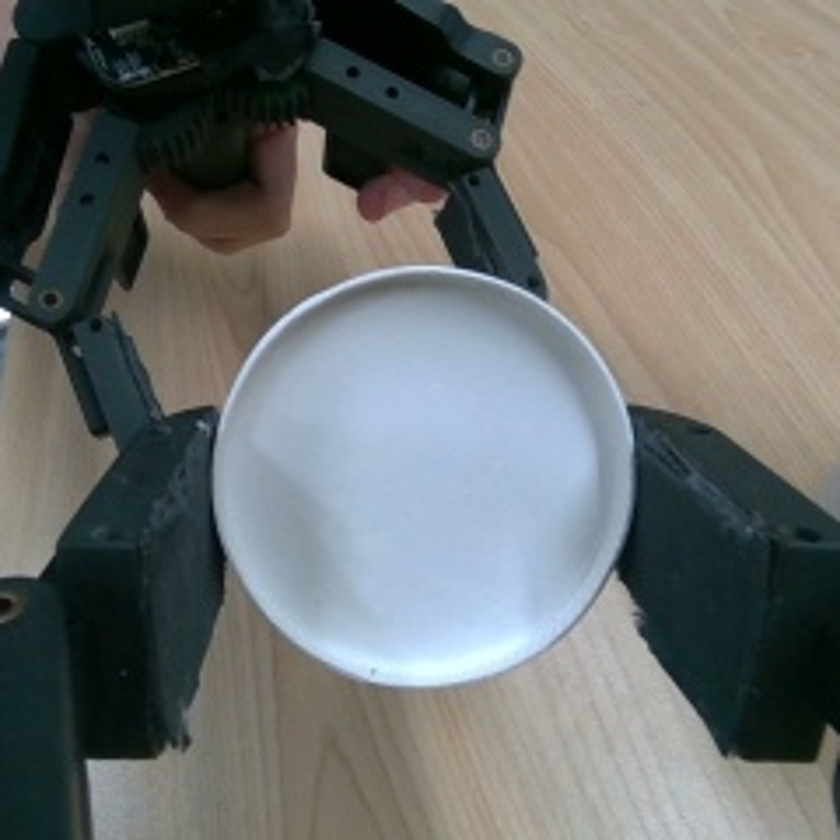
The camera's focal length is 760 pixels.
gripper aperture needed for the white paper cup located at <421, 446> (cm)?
Close to 5.0 cm.
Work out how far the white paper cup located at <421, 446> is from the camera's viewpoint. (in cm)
It's roughly 9.2 cm from the lens.
